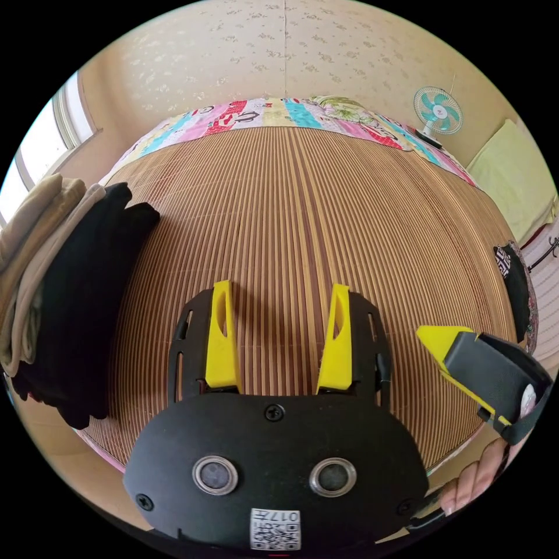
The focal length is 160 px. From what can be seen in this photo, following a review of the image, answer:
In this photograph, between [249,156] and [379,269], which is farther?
[249,156]

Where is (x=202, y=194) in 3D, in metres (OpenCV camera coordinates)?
(-0.147, -0.164, 0.252)

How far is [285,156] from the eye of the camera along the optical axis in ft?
0.974

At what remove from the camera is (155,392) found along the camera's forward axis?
0.136 metres

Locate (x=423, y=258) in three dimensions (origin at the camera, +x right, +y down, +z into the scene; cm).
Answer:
(22.6, -4.1, 20.4)

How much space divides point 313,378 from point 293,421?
11.3cm

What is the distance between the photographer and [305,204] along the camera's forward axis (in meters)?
0.237

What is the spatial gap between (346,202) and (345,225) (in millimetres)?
53

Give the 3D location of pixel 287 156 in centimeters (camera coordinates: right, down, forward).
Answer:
(1.0, -27.8, 29.6)

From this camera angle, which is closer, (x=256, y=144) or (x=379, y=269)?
(x=379, y=269)

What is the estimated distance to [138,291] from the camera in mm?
184

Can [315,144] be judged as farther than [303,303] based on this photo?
Yes

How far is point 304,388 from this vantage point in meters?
0.144

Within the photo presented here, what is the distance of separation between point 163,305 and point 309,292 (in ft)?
0.606

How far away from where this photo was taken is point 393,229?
0.221 meters

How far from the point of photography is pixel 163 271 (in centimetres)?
19.4

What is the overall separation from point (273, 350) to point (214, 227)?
18.8cm

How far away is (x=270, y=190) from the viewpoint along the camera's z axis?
249 mm

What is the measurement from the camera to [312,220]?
22.3 cm

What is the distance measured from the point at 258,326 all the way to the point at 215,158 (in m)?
0.401

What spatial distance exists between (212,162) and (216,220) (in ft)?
0.684
